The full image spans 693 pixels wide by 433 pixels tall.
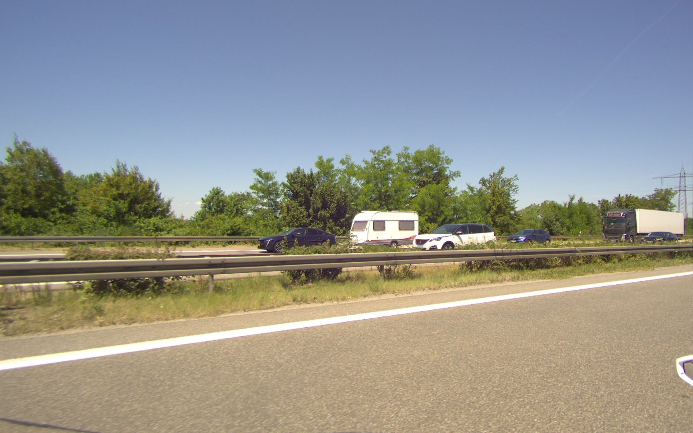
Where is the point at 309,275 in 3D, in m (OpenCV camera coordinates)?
(-0.88, 1.21, 7.94)

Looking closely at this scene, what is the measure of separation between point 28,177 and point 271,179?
1614 centimetres

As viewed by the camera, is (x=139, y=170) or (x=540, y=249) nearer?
(x=540, y=249)

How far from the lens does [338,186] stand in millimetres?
36458

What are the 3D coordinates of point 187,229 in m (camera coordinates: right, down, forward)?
(-11.91, 0.75, 26.23)

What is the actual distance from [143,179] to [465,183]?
3583 centimetres

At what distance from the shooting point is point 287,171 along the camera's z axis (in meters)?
34.4

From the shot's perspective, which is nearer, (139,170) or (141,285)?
(141,285)

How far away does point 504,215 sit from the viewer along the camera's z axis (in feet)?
150

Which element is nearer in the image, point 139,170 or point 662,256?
point 662,256

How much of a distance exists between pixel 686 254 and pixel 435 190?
24.3 metres

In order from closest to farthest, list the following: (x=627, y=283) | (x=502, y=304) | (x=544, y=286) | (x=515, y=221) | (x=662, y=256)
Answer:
(x=502, y=304)
(x=544, y=286)
(x=627, y=283)
(x=662, y=256)
(x=515, y=221)

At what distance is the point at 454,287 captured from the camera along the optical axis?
26.0 feet

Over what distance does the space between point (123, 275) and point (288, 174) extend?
28.5 meters

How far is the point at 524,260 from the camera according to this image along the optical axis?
11.9 metres

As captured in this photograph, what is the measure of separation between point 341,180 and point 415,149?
14.4 metres

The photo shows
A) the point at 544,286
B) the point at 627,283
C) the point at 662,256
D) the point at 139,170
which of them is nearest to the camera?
the point at 544,286

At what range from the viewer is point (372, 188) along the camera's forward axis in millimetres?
35620

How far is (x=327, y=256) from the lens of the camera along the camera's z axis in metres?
7.78

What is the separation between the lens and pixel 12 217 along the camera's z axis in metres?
21.3

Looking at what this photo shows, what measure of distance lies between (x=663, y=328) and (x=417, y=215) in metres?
19.4

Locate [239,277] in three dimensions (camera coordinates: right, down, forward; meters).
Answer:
(-2.58, 1.32, 8.39)

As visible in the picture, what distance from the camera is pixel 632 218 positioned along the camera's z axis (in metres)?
41.4
